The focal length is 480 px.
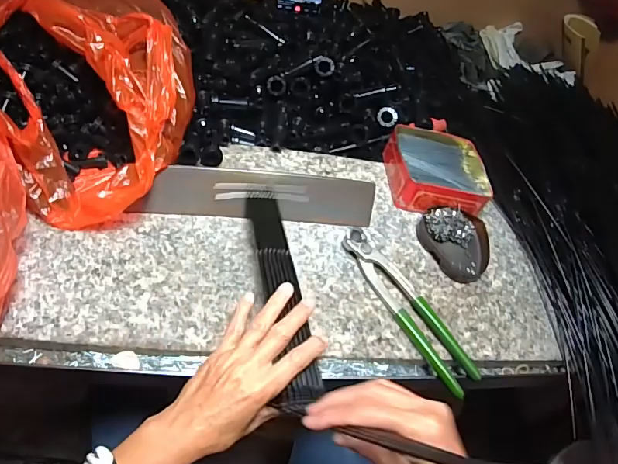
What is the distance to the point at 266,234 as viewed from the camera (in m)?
0.45

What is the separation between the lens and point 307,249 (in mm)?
494

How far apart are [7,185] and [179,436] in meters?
0.27

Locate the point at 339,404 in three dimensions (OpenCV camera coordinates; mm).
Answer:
(22, 108, 290)

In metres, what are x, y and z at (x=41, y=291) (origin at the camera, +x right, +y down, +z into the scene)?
(-0.245, 0.050, 0.387)

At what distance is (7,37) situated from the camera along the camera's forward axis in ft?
1.43

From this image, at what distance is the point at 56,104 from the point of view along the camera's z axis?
468 millimetres

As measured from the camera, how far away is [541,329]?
522 mm

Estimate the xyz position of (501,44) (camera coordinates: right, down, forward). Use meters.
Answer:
(0.352, -0.340, 0.760)

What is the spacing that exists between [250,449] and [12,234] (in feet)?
2.63

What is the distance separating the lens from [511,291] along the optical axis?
1.770ft

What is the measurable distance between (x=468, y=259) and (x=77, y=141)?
0.46 metres

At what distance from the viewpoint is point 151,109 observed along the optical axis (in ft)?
1.42

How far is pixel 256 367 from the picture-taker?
35.7 cm

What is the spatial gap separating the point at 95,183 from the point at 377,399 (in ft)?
1.18

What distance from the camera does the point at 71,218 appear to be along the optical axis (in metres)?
0.44
